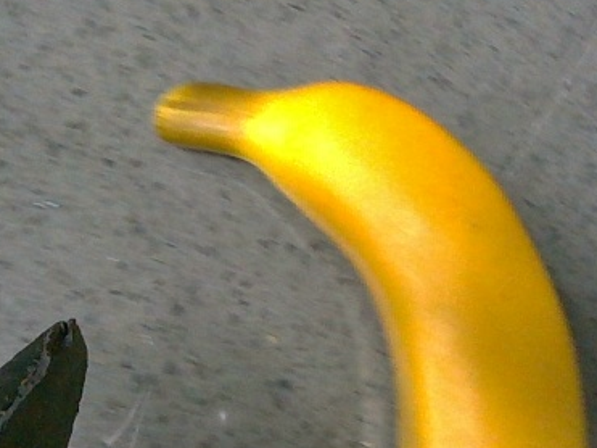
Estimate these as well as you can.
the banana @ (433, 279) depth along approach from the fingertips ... 2.8 cm
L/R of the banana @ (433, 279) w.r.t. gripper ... right
